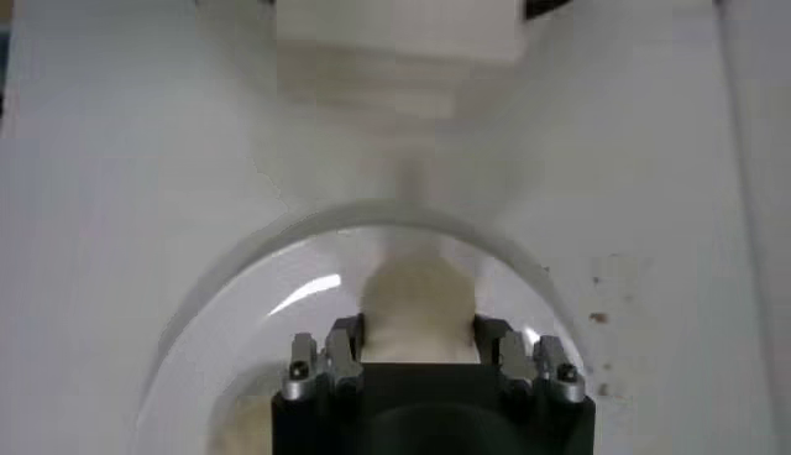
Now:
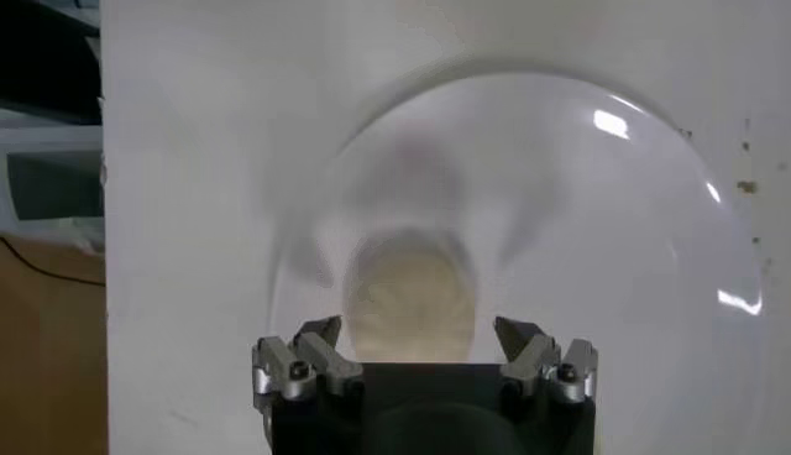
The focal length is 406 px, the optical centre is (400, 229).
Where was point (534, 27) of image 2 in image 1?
[411, 178]
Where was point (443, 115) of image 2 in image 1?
[319, 261]
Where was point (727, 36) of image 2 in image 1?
[578, 187]
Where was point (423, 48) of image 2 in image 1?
[312, 195]
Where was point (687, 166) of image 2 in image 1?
[538, 304]
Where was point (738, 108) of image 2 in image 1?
[589, 248]
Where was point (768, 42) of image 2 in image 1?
[611, 193]
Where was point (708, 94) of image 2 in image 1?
[563, 236]
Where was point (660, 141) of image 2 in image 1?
[513, 283]
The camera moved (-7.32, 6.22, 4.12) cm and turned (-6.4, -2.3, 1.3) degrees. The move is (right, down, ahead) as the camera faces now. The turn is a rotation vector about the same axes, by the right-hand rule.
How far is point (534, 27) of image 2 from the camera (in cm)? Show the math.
Same point in image 1: (411, 178)
Lens distortion: small
With the camera's turn undone = (411, 178) rotated by (6.4, 2.3, -1.3) degrees = (426, 131)
Parallax in x = 426 - 534 = -108 px
Pixels from centre = 426 - 400 = 26 px
Depth = (focal length * move right - pixels from centre * move ahead) / parallax = (406 * (-7.32) - 26 * 4.12) / (-108) = (-2971.92 - 107.12) / (-108) = -3079.04 / (-108) = 28.5 cm
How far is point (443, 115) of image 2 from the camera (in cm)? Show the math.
Same point in image 1: (319, 261)
Lens distortion: small
With the camera's turn undone = (319, 261) rotated by (6.4, 2.3, -1.3) degrees = (336, 217)
Parallax in x = 336 - 443 = -107 px
Pixels from centre = 336 - 400 = -64 px
Depth = (focal length * move right - pixels from centre * move ahead) / parallax = (406 * (-7.32) - (-64) * 4.12) / (-107) = (-2971.92 - (-263.68)) / (-107) = -2708.24 / (-107) = 25.3 cm
